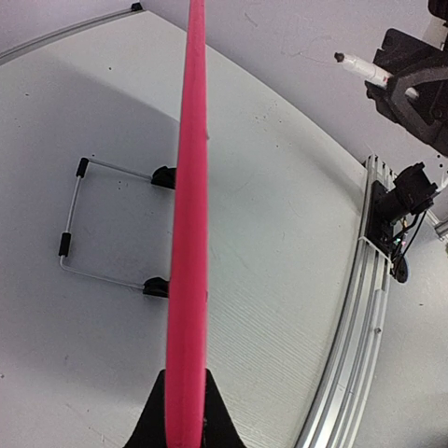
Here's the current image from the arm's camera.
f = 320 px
**Cropping in from just one edge, from which edge, bottom or top, would the white marker at <367, 70> survive longer than the red strip at <187, 326>?
[A] bottom [B] top**
A

**If the white marker at <367, 70> and the red strip at <187, 326> swapped places, would the white marker at <367, 70> look bigger to the camera afterward?
[A] no [B] yes**
B

**Suppose a hand presses on the camera-view left side of the white marker at <367, 70> and shoves it sideways; will the white marker at <367, 70> go toward the gripper or away from the gripper?
[A] away from the gripper [B] toward the gripper**
A

**If the camera may only move in a straight line, which of the red strip at <187, 326> or the white marker at <367, 70> is the shorter trip to bump?
[A] the red strip [B] the white marker**
A

